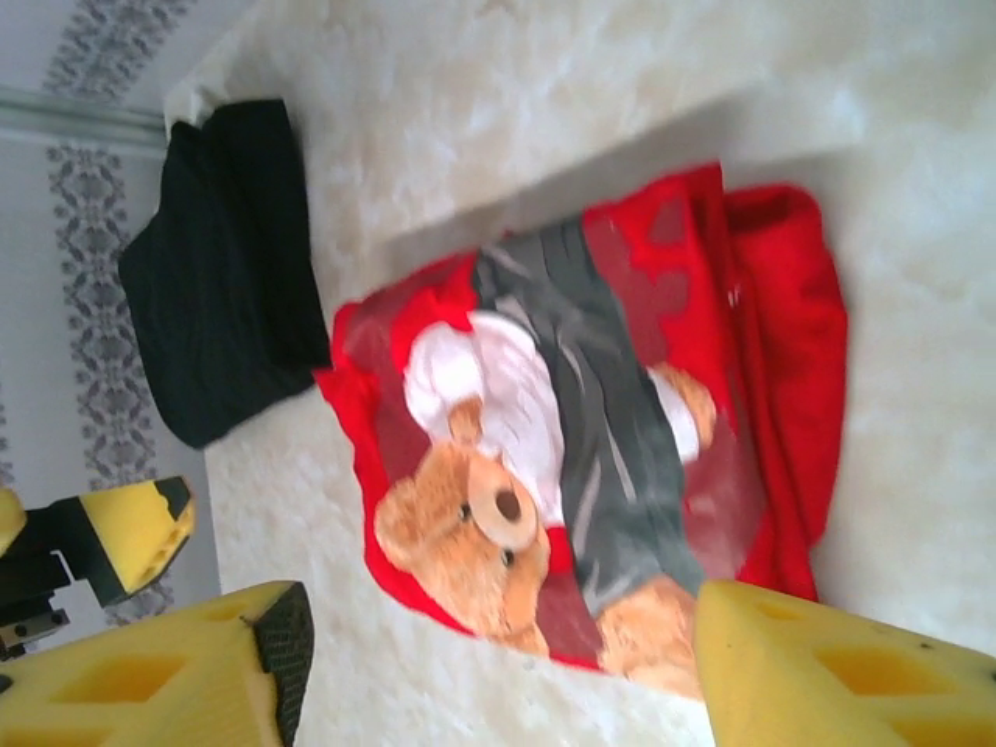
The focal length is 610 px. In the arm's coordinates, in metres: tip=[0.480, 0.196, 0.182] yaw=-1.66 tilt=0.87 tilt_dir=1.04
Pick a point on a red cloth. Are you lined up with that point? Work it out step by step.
Red cloth: pixel (721, 279)
Spot straight below the gripper: (858, 442)
Gap right in the picture ≈ -0.034 m
Gap up in the picture ≈ 0.055 m
Picture right, in the arm's axes = (cos(yaw), sin(yaw)) = (cos(-1.66), sin(-1.66)) = (-0.089, -0.996)
Picture up, in the arm's axes = (-sin(yaw), cos(yaw)) = (0.996, -0.089)
Move = gap right × picture right + gap up × picture up = -0.034 × (-0.089, -0.996) + 0.055 × (0.996, -0.089) = (0.058, 0.029) m
Target = tip + move = (0.480, 0.196) + (0.058, 0.029) = (0.538, 0.225) m
Length of the move = √(0.058² + 0.029²) = 0.065 m
Lined up (within 0.02 m)? 0.065 ≥ 0.02, so no
